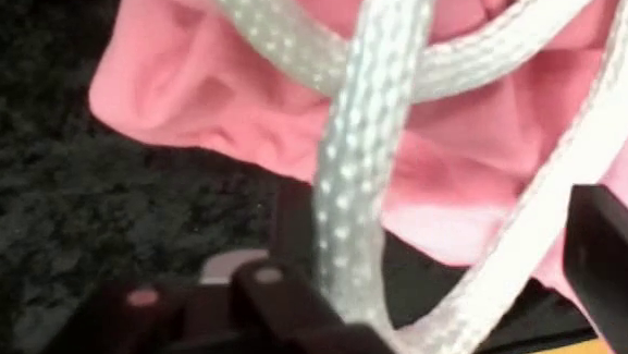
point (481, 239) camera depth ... 26.1 cm
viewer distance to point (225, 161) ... 26.7 cm
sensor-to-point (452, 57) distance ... 19.0 cm
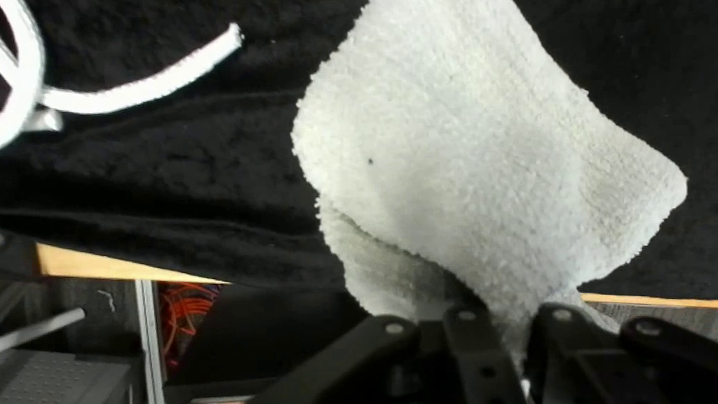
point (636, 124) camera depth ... 34.8 cm
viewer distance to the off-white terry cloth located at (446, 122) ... 14.2 cm
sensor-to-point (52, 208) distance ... 35.2 cm
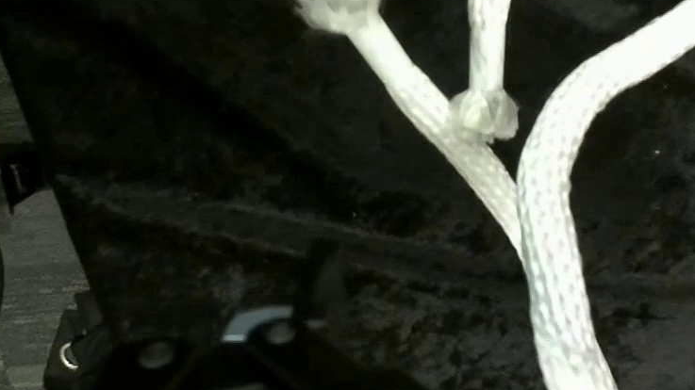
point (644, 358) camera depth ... 25.5 cm
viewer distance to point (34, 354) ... 137.4 cm
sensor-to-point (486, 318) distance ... 25.7 cm
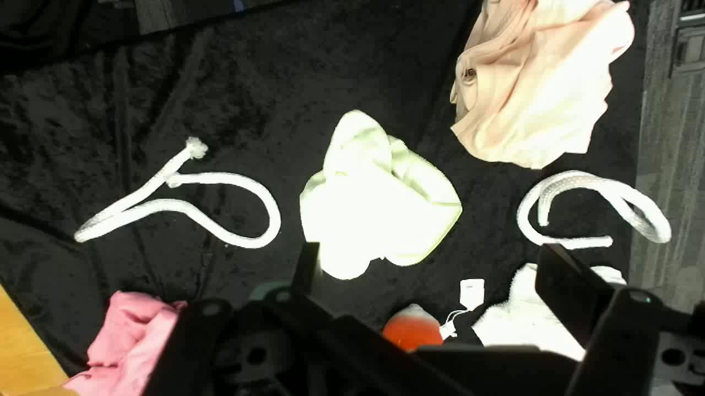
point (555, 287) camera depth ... 14.6 cm
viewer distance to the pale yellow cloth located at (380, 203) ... 46.4 cm
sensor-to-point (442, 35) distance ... 44.1 cm
